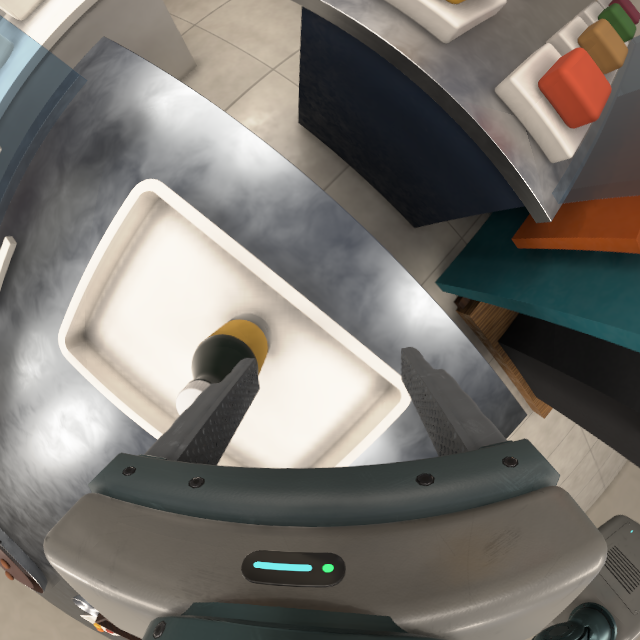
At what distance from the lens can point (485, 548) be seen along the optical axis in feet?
0.125

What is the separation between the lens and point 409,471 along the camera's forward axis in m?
0.066

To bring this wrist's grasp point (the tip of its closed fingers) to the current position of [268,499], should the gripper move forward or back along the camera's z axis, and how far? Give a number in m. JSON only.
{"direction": "back", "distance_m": 0.144}

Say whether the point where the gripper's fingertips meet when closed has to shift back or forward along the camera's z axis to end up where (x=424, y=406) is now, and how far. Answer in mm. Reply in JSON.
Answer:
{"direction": "back", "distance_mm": 66}

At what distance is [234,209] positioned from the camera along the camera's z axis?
0.381 metres

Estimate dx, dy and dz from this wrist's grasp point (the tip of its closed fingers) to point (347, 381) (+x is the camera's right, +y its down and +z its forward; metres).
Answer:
(0.035, 0.057, 0.233)

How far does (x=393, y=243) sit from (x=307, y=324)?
96.0 centimetres

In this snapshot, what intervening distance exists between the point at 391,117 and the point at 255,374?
76.5 centimetres

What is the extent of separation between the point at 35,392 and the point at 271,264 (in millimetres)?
571

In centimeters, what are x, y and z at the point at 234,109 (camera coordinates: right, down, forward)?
(-38.2, -94.0, 106.8)

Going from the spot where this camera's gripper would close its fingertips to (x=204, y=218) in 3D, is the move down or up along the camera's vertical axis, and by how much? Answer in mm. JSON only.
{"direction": "up", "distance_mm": 156}

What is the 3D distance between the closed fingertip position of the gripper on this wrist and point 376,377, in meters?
0.254

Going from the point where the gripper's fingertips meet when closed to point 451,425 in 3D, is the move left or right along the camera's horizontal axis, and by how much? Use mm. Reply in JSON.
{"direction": "right", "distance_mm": 44}

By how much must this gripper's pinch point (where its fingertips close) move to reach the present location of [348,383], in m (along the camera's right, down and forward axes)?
(0.037, 0.061, 0.234)

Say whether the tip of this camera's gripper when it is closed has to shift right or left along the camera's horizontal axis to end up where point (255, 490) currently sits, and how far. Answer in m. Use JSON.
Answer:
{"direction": "left", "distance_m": 0.022}

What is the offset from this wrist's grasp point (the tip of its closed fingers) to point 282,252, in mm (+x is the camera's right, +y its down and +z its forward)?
(-57, -127, 193)

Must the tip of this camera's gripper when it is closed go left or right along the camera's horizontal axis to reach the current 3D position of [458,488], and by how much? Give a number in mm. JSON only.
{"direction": "right", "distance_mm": 26}

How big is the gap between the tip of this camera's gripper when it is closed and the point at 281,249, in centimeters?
24.0

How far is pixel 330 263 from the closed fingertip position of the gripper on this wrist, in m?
0.231

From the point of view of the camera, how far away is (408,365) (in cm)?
17.5
